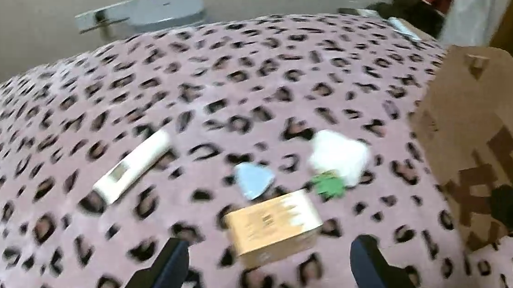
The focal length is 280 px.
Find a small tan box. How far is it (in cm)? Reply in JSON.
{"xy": [275, 229], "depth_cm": 25.5}
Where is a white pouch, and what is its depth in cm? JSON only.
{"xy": [337, 153], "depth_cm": 32.8}
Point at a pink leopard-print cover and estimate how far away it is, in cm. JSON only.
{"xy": [140, 116], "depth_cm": 37.6}
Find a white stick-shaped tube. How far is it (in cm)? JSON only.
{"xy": [133, 166], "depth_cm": 30.0}
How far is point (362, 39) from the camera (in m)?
0.559
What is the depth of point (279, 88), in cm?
42.8
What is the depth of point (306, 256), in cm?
28.3
